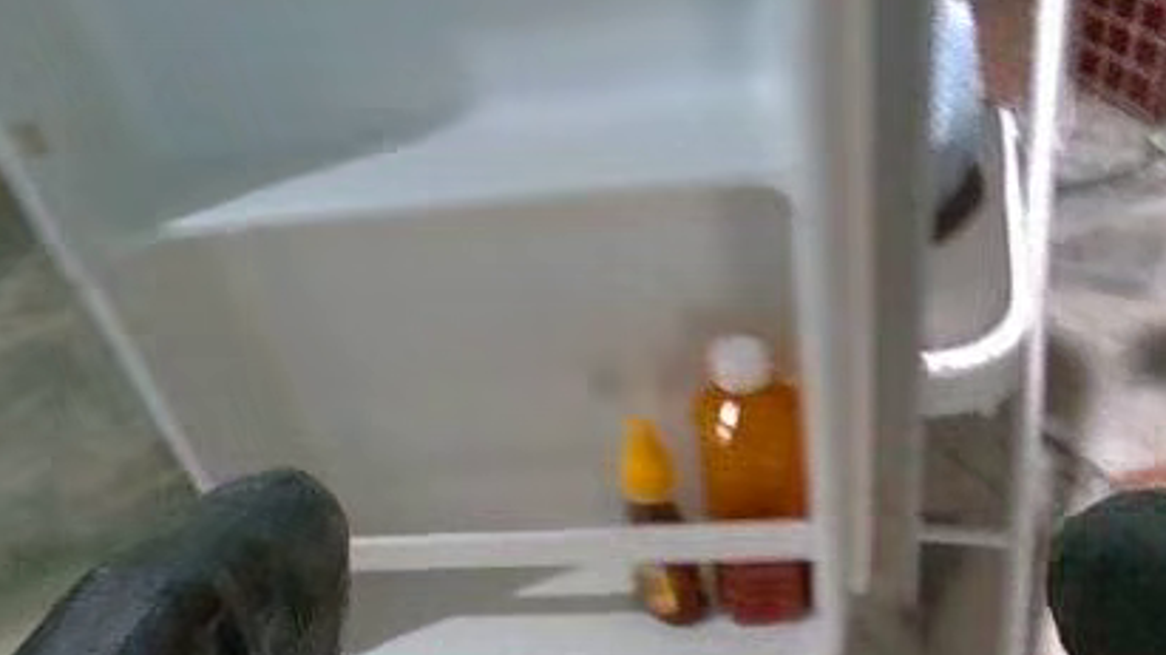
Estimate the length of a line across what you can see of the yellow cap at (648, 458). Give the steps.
Real size ~ 4.8 cm
Edges: (648, 421), (648, 503)
Apparent size = 503 - 421 = 82 px
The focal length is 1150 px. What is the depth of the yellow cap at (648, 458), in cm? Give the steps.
Depth = focal length * real size / apparent size = 1150 * 4.8 / 82 = 67.3 cm
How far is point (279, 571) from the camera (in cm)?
8.6
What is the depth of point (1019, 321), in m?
0.689
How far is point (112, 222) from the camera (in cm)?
53.0
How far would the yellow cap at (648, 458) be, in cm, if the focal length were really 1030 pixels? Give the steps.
Depth = focal length * real size / apparent size = 1030 * 4.8 / 82 = 60.3 cm
